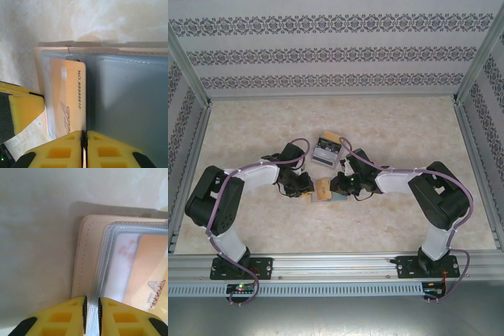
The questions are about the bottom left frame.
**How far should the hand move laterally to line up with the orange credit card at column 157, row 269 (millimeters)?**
45 millimeters right to line up with the orange credit card at column 157, row 269.

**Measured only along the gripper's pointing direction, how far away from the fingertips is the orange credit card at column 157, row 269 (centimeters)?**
Roughly 1.3 centimeters ahead of the tips.

